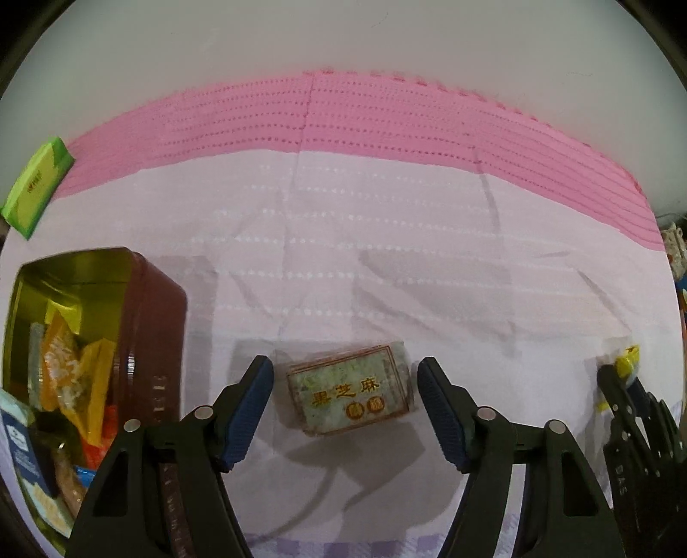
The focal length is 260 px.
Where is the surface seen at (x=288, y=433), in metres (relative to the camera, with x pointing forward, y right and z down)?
(0.117, -0.028, 0.071)

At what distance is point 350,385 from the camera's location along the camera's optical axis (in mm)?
105

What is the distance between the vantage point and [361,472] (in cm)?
11.1

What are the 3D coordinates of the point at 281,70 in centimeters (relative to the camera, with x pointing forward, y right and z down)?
(20.9, -6.8, -24.0)

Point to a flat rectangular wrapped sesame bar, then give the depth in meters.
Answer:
[352,397], 0.103 meters

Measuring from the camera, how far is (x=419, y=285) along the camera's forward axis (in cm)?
14.5

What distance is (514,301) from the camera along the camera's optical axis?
0.144 meters

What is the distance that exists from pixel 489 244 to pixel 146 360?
0.204 m

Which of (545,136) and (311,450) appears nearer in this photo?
(311,450)

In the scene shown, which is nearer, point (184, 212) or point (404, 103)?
point (184, 212)

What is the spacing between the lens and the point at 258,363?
0.105 metres

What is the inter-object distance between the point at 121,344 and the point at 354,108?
23.8cm

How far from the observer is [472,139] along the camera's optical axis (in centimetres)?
19.3

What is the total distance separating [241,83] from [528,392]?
374 mm

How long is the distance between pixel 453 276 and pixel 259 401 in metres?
0.123

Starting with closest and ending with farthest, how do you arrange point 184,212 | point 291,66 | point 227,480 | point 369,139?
point 227,480 → point 184,212 → point 369,139 → point 291,66

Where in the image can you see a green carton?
(37,187)

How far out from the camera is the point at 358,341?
13.4 centimetres

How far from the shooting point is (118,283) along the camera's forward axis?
0.268ft
